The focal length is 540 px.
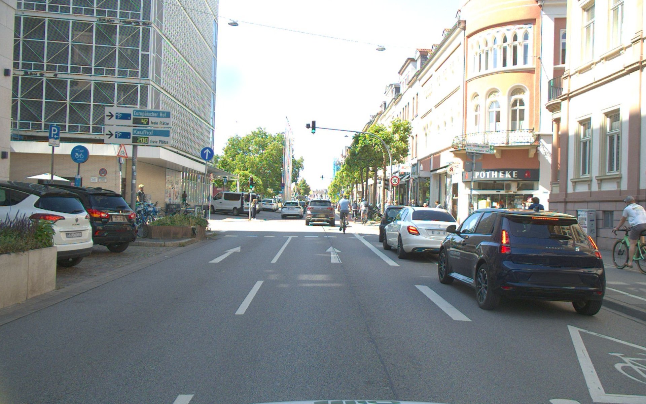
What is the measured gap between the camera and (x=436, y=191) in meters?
47.2

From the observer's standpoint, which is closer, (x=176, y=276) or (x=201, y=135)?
(x=176, y=276)

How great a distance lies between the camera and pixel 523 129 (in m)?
34.8

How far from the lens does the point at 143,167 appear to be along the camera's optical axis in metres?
43.1

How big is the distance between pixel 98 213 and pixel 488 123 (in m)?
28.6

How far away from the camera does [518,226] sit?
8.05 meters

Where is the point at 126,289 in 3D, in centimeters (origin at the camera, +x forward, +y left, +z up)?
(937, 349, -149)

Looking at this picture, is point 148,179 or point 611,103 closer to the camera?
point 611,103

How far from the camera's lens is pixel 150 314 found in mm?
7295

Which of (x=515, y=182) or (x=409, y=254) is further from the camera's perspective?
(x=515, y=182)

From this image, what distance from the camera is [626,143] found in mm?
18229

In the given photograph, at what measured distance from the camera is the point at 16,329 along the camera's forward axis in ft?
21.3

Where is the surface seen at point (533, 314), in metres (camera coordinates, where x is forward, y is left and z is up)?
(8.05, -3.04, -1.64)

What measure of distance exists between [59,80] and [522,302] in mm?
40606

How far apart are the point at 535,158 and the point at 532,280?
93.4 ft

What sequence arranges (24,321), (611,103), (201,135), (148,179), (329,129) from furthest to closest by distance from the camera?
(201,135), (148,179), (329,129), (611,103), (24,321)

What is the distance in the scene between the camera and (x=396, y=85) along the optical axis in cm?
7297

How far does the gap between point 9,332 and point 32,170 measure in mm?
35769

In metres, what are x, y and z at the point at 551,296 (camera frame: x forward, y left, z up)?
(7.81, -3.22, -1.34)

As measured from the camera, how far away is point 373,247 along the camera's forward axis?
18543mm

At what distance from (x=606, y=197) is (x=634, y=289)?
10100 millimetres

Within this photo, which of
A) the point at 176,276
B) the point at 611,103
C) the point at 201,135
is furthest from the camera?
the point at 201,135

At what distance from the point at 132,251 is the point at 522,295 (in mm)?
11173
